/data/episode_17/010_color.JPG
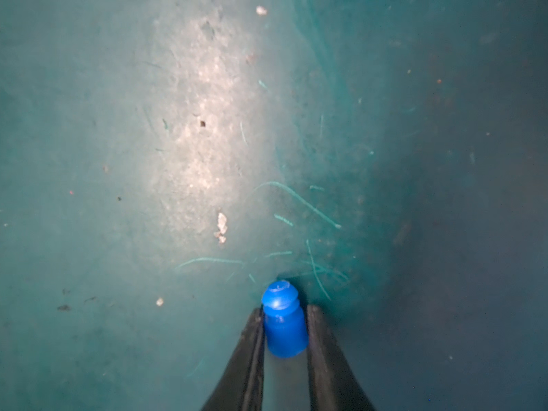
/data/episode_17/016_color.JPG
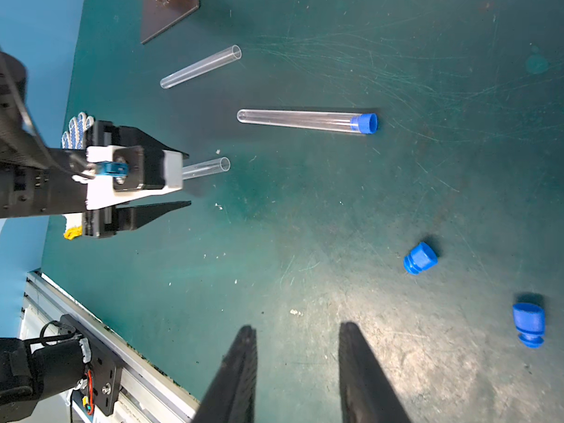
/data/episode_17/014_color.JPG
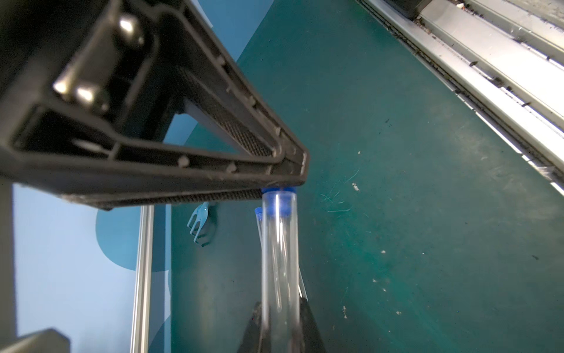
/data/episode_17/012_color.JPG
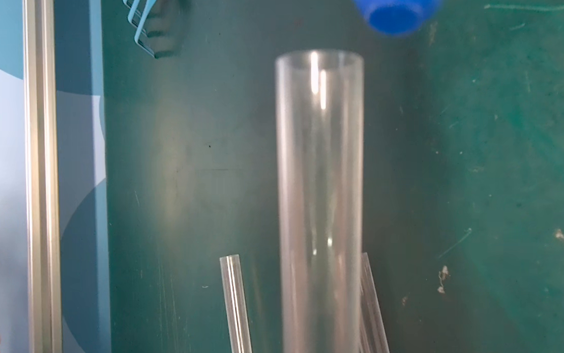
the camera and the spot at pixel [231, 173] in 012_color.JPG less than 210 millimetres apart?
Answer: no
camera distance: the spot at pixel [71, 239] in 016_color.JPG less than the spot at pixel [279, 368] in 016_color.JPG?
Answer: no
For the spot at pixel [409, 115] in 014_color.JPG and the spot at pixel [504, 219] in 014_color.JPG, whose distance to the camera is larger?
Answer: spot at pixel [409, 115] in 014_color.JPG
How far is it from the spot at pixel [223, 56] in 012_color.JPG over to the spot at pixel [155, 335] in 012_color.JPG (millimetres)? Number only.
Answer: 284
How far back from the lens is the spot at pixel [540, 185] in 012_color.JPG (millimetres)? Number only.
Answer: 122
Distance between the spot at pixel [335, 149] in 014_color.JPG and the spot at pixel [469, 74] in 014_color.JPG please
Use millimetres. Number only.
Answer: 146
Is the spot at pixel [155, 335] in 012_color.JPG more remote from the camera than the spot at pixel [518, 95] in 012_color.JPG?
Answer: yes
